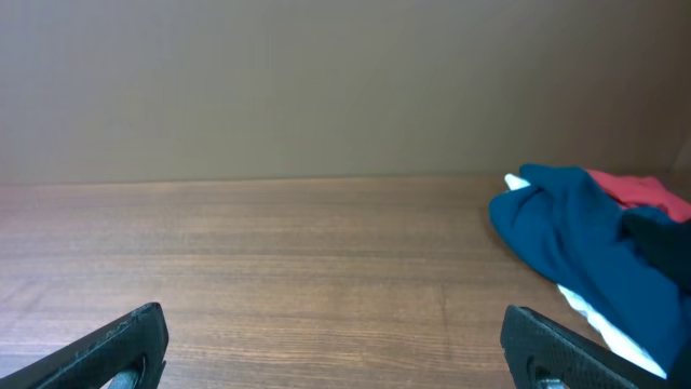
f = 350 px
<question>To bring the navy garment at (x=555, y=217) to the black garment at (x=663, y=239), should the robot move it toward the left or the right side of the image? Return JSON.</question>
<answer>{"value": "right"}</answer>
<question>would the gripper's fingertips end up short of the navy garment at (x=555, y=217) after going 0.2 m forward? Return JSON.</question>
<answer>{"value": true}</answer>
